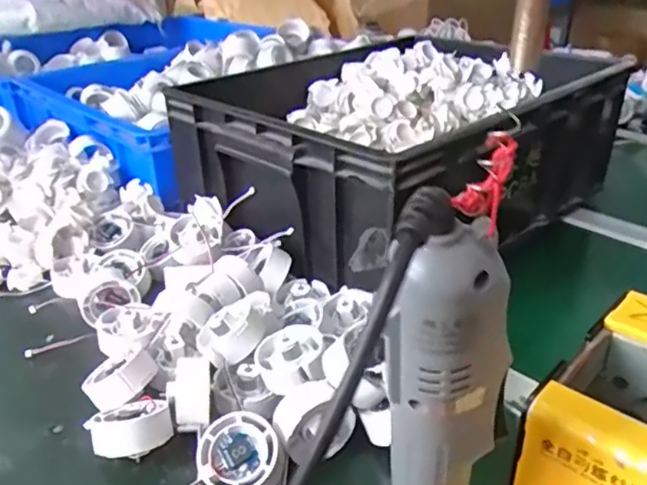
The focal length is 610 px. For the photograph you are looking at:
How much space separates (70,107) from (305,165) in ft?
1.756

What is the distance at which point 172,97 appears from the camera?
26.68 inches

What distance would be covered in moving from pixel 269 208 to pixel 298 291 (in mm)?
115

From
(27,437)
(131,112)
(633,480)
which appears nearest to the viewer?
(633,480)

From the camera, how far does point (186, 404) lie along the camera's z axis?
1.440 feet

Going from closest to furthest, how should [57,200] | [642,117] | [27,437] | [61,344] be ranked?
[27,437] → [61,344] → [57,200] → [642,117]

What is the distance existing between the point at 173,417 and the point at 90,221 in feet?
1.139

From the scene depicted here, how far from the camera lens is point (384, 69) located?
82.4 cm

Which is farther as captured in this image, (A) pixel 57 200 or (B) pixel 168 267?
(A) pixel 57 200

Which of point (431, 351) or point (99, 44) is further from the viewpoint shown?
point (99, 44)

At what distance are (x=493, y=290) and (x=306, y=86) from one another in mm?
670

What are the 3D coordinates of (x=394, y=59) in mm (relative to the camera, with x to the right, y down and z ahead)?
(94, -242, 818)

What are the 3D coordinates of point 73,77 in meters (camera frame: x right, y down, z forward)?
(-0.465, -0.307, 1.134)

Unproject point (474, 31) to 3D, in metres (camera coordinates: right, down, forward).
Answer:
(0.488, -0.683, 2.011)

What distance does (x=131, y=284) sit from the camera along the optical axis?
58.2 centimetres

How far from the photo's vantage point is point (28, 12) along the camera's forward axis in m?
1.309

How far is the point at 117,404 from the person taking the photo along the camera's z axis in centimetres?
45.8

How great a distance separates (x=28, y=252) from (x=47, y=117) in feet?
1.145

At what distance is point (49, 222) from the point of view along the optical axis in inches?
27.89

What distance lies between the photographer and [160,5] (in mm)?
1883

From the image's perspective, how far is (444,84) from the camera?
0.806 m

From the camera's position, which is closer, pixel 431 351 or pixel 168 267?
pixel 431 351

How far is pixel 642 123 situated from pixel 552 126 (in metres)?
0.506
